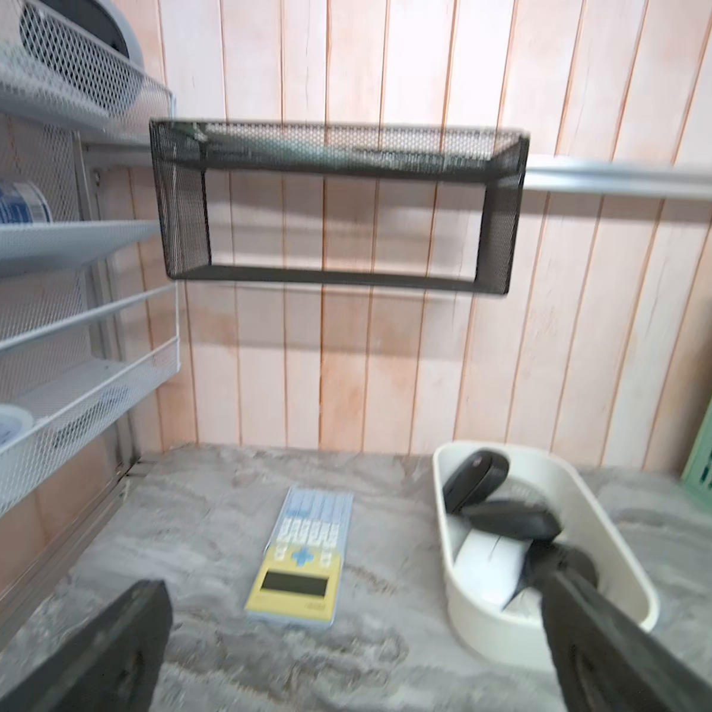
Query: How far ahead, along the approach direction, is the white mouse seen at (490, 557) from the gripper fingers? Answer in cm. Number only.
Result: 20.4
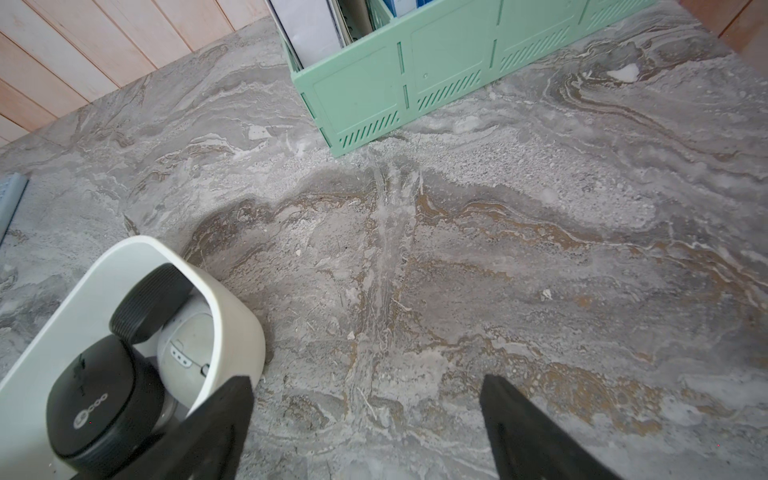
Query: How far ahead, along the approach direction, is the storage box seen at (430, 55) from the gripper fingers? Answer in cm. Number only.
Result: 19.1
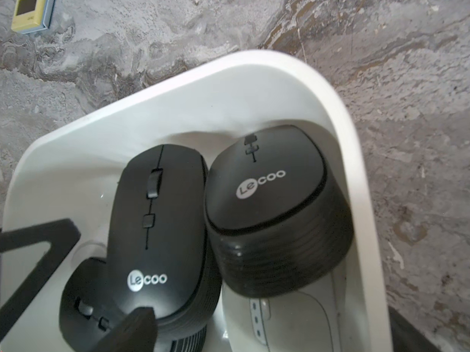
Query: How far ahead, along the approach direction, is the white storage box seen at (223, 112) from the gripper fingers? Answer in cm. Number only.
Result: 7.4
